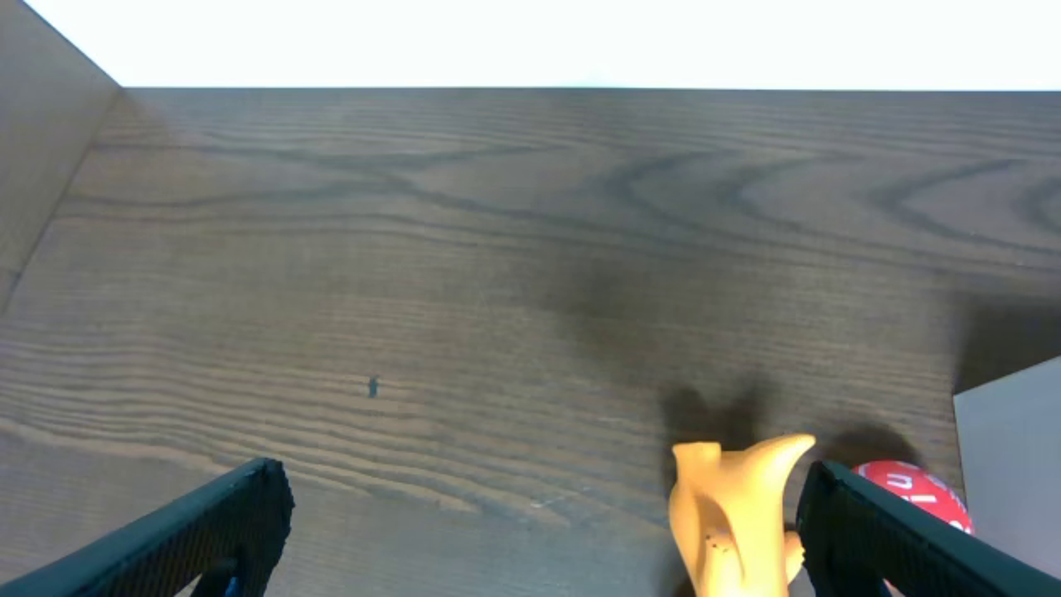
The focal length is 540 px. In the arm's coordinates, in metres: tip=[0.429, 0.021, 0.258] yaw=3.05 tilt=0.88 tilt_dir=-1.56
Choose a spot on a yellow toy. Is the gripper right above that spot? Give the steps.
Yellow toy: pixel (741, 556)
Spot straight below the gripper: (583, 525)
Offset right in the image ≈ 0.078 m
Offset up in the image ≈ -0.016 m
Image right, in the arm's axes = (cos(yaw), sin(yaw)) = (cos(3.05), sin(3.05)) = (-0.996, 0.091)
Image up, in the arm's axes = (-sin(yaw), cos(yaw)) = (-0.091, -0.996)
Move = offset right × image right + offset up × image up = 0.078 × (-0.996, 0.091) + (-0.016) × (-0.091, -0.996) = (-0.076, 0.023) m
Goal = tip + move = (0.429, 0.021) + (-0.076, 0.023) = (0.353, 0.044) m
Distance to move = √((-0.076)² + 0.023²) = 0.079 m
Lined up (within 0.02 m)? 0.079 ≥ 0.02, so no
